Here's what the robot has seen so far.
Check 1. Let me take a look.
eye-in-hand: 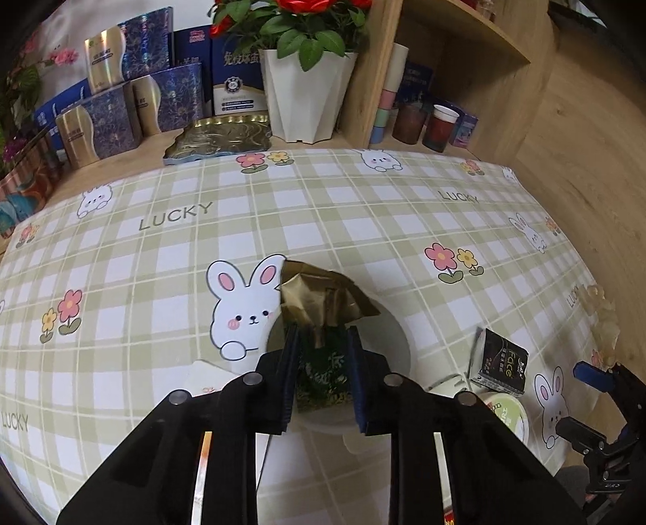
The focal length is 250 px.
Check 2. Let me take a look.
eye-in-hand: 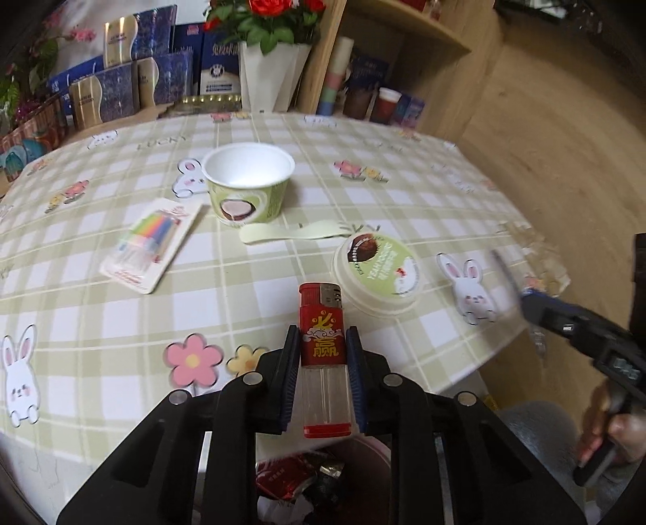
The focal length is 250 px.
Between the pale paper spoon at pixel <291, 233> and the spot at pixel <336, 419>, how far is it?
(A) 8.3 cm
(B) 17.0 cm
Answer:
B
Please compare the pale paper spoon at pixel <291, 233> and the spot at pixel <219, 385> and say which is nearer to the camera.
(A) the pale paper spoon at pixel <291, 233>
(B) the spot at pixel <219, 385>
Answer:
B
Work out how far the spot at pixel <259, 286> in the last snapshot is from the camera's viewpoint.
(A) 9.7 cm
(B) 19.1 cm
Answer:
B
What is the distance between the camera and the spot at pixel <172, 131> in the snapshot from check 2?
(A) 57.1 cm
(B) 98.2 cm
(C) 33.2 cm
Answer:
C
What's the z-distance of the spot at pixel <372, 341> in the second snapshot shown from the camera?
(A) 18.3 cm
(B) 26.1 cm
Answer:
A
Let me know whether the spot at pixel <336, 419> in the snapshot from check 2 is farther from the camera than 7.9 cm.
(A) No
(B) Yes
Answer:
B
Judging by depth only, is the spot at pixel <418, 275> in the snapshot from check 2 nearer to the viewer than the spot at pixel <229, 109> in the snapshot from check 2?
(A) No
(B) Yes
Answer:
B
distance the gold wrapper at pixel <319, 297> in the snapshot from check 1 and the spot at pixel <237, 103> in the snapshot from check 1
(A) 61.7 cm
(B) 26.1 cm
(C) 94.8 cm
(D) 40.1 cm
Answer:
A
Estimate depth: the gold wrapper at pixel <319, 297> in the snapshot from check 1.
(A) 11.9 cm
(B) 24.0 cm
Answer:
A
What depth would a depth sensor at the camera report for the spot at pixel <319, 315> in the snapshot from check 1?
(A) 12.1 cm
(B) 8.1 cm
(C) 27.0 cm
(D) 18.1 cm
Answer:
A
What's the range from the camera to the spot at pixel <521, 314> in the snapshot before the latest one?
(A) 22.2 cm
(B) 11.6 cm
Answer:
A
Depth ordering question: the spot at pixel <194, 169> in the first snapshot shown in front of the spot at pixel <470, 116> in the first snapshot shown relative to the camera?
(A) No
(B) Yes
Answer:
B
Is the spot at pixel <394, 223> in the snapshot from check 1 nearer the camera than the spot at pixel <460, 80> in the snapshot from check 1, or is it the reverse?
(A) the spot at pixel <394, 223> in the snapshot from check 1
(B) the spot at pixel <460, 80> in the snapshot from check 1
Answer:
A
